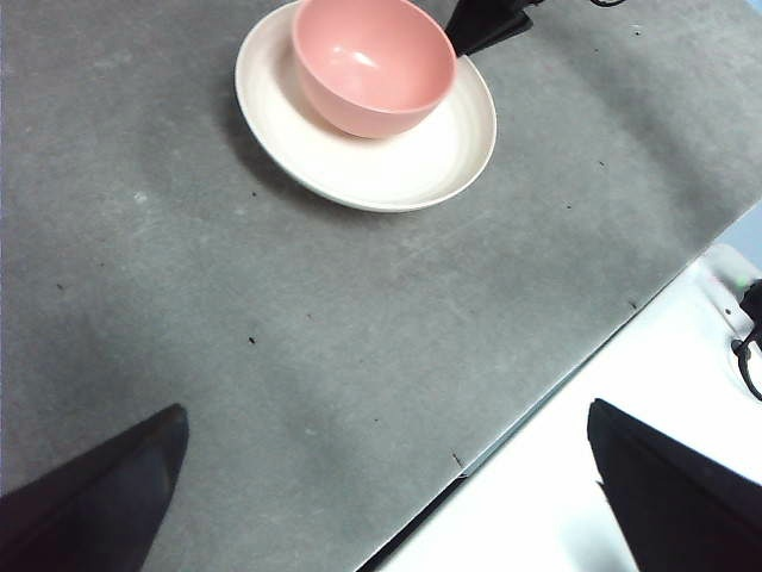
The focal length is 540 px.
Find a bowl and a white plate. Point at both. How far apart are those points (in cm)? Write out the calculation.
Bowl: pixel (374, 58), depth ≈ 47.0 cm
White plate: pixel (413, 169), depth ≈ 46.4 cm
Offset in the image plane ≈ 10.3 cm
Depth offset = 47.0 − 46.4 = 0.6 cm
Straight-line distance = √(offset in the image plane² + depth offset²) = √(10.3² + 0.6²) = 10.3 cm
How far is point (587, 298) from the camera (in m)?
0.458
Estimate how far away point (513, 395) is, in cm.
39.5
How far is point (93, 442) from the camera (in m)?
0.308
